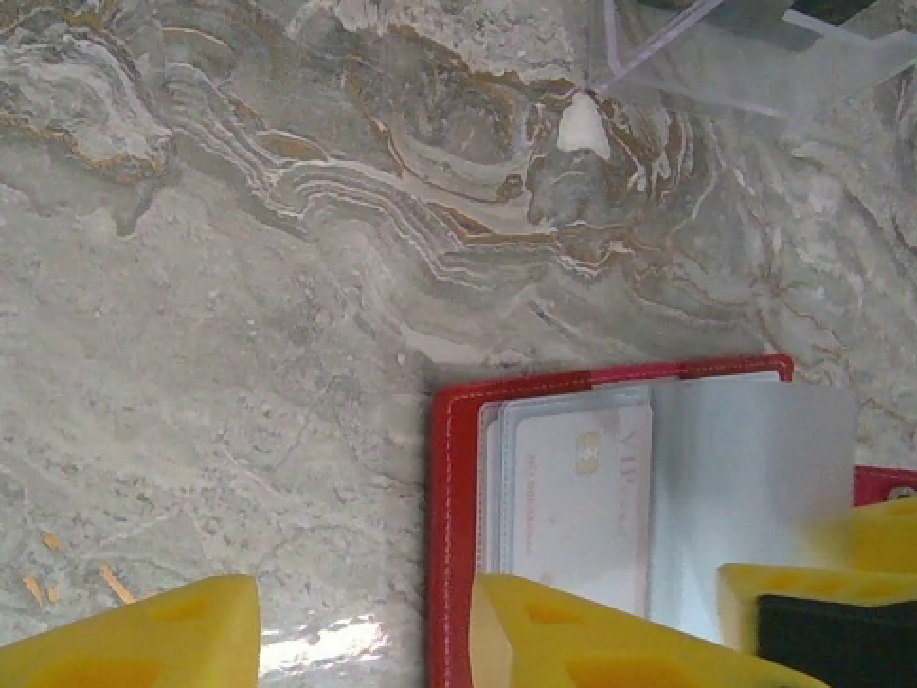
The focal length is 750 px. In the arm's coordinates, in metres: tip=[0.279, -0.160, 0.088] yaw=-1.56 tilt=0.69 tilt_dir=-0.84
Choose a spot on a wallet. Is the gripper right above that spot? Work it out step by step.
Wallet: at (461, 419)
Where the gripper would land: (177, 498)
Error right in the image ≈ 0.071 m
Error up in the image ≈ 0.013 m
Image right, in the arm's axes = (cos(yaw), sin(yaw)) = (cos(-1.56), sin(-1.56)) = (0.011, -1.000)
Image up, in the arm's axes = (-sin(yaw), cos(yaw)) = (1.000, 0.011)
Move = error right × image right + error up × image up = 0.071 × (0.011, -1.000) + 0.013 × (1.000, 0.011) = (0.014, -0.071) m
Target = tip + move = (0.279, -0.160) + (0.014, -0.071) = (0.293, -0.231) m
Distance to move = √(0.014² + (-0.071)²) = 0.072 m
Lined up (within 0.02 m)? 0.072 ≥ 0.02, so no
